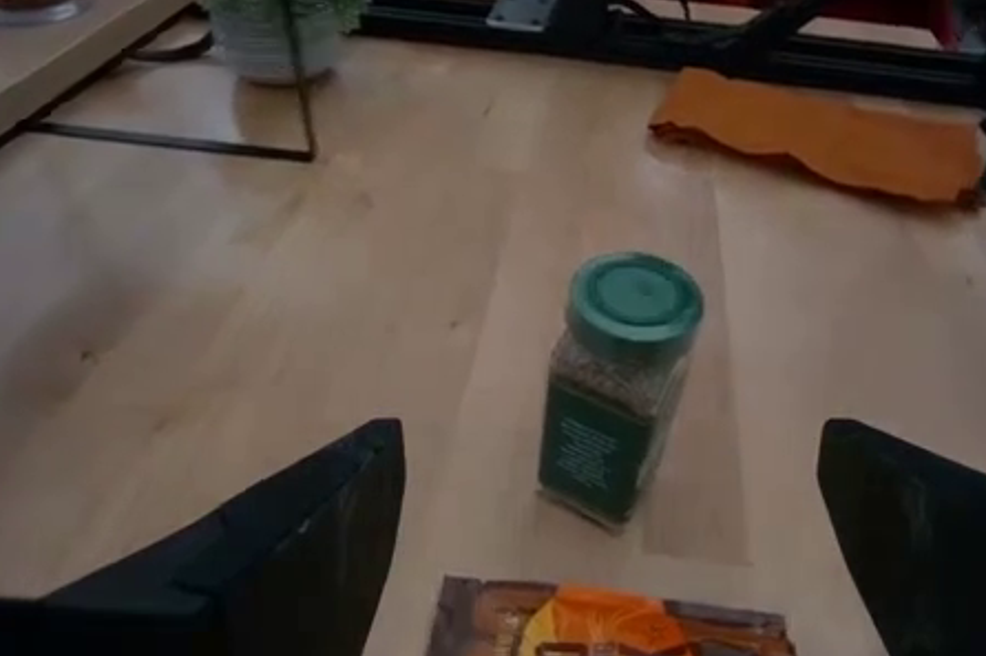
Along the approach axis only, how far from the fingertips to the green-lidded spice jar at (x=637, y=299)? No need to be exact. 12 centimetres
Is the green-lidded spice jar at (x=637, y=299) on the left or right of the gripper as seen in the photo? right
